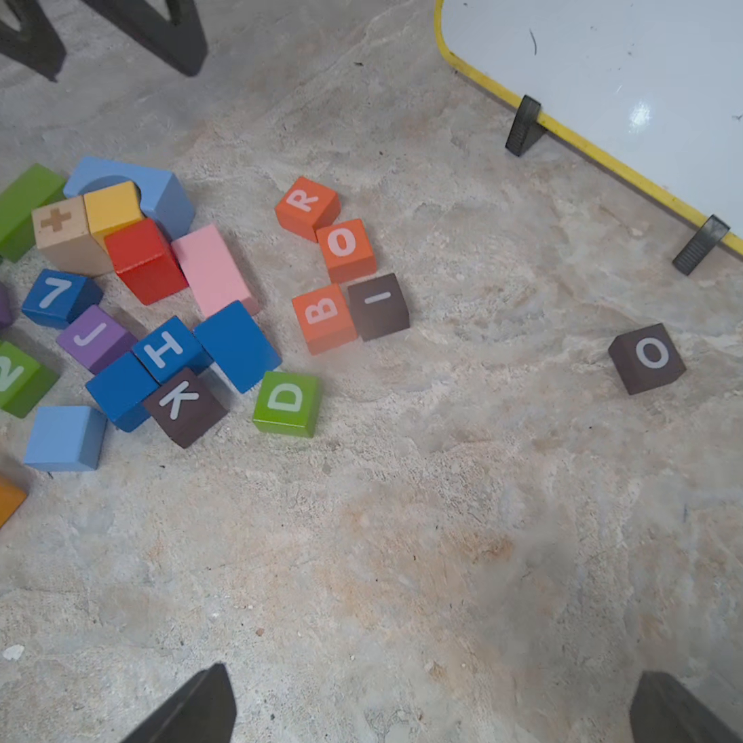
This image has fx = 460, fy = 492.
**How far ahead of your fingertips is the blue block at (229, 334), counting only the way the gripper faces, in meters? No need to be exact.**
0.19 m

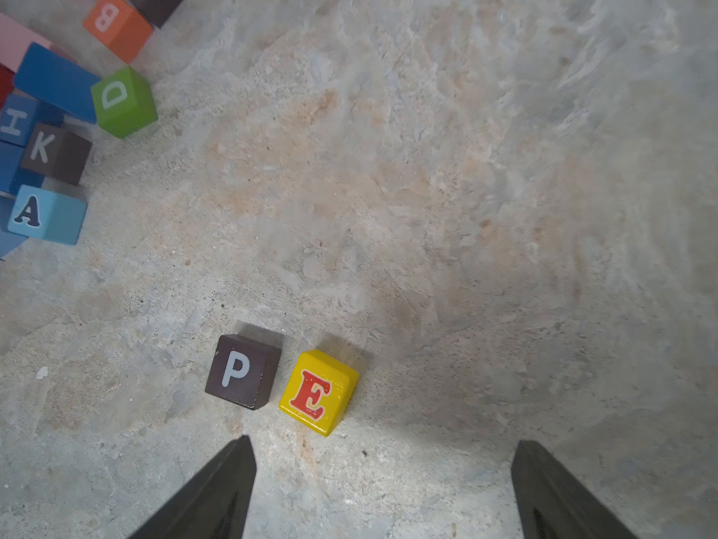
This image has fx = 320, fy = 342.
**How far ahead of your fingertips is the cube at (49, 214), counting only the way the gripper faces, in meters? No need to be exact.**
0.13 m

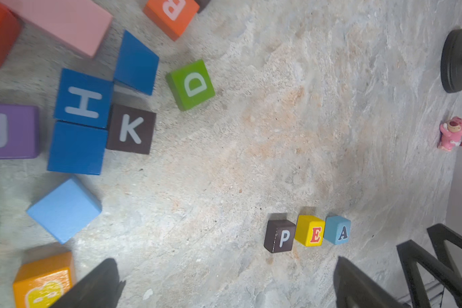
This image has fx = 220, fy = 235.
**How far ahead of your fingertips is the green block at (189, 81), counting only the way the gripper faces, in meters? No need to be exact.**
0.11 m

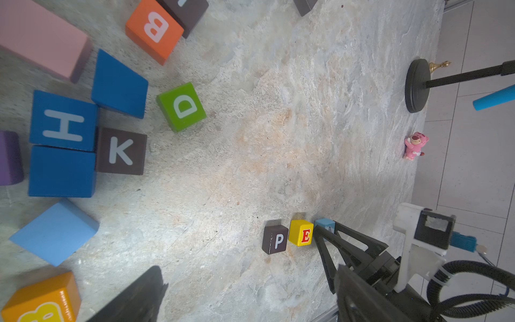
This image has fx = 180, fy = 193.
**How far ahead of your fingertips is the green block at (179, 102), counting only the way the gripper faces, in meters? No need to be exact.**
0.09 m

